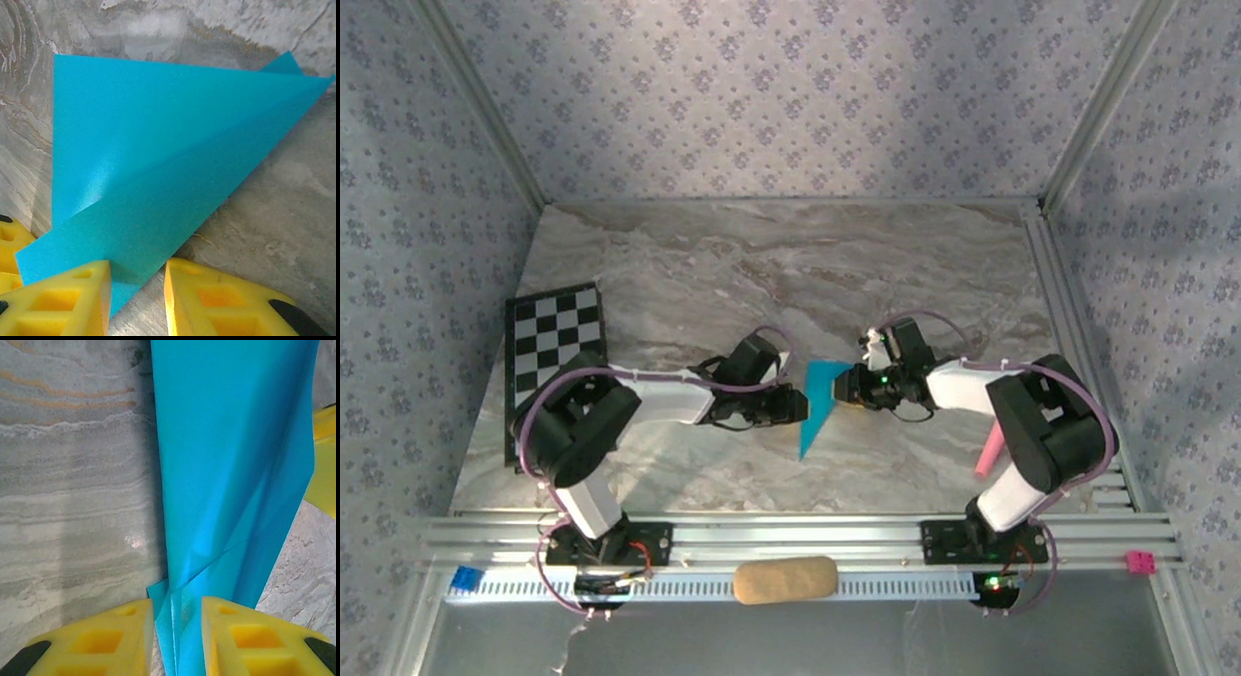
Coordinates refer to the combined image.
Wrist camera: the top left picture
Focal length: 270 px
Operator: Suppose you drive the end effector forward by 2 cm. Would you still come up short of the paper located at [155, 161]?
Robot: No
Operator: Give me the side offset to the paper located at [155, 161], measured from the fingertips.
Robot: Right: 0.5 cm
